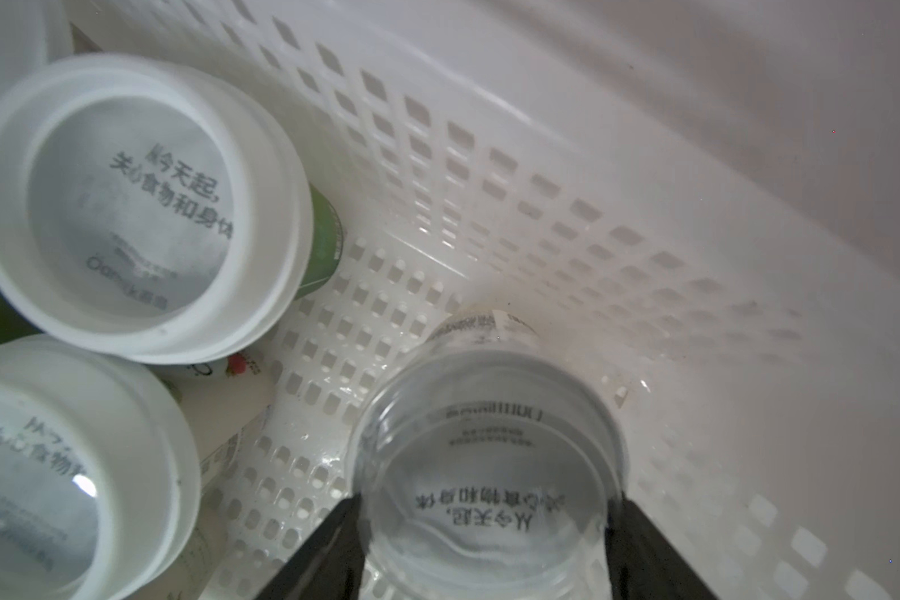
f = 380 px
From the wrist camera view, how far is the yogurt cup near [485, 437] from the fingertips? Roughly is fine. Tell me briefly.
approx 3 centimetres
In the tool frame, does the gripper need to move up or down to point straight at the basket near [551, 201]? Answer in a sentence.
Shift up.
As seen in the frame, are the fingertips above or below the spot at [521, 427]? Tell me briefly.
The fingertips appear below the spot at [521, 427] in the frame.
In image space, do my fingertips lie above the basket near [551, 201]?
No.
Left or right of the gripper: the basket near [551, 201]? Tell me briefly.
right
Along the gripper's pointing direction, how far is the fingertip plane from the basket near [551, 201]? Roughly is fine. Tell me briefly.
3 centimetres.
